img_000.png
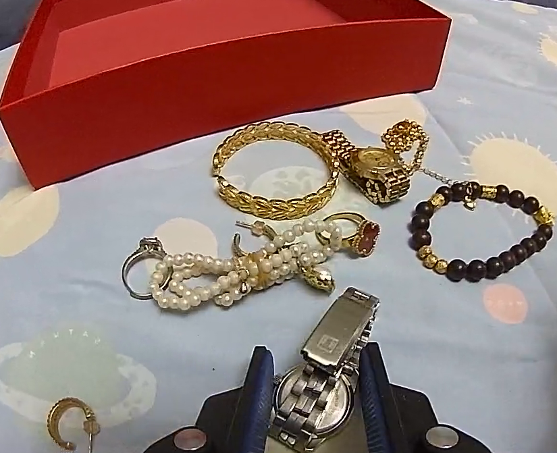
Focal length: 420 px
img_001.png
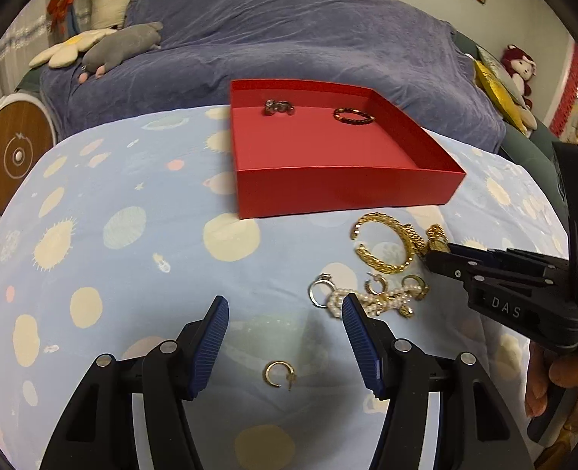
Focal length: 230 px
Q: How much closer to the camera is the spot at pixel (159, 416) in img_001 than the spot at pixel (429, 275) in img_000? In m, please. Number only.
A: 0.111
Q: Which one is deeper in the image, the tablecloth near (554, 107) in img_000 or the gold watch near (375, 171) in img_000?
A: tablecloth
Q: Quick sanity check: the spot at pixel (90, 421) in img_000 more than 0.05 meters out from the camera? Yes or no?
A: yes
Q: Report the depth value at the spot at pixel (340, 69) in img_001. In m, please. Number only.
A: 0.661
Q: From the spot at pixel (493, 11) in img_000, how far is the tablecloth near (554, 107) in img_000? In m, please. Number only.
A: 0.202
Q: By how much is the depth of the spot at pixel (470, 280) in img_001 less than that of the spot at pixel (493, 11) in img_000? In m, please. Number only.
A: 0.254
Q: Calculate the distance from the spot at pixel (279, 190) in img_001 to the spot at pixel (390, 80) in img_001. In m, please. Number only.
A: 0.848
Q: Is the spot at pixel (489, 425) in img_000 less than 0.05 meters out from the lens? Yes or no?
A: no
